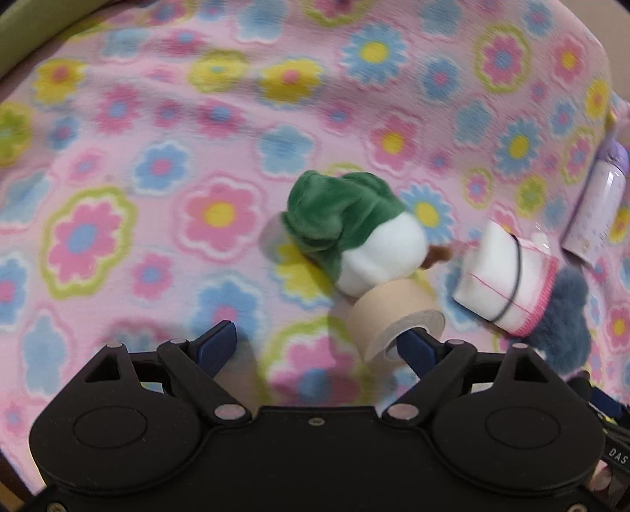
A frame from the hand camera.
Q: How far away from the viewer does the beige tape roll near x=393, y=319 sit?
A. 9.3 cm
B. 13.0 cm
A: B. 13.0 cm
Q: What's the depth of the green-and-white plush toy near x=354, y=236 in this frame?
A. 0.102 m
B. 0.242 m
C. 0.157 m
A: C. 0.157 m
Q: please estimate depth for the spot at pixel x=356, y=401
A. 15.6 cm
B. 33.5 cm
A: A. 15.6 cm
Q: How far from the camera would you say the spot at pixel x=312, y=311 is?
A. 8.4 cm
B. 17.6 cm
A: B. 17.6 cm
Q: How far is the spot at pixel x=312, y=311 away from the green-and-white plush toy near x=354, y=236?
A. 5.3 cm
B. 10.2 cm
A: A. 5.3 cm
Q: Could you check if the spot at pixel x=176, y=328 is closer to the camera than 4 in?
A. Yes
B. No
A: B. No
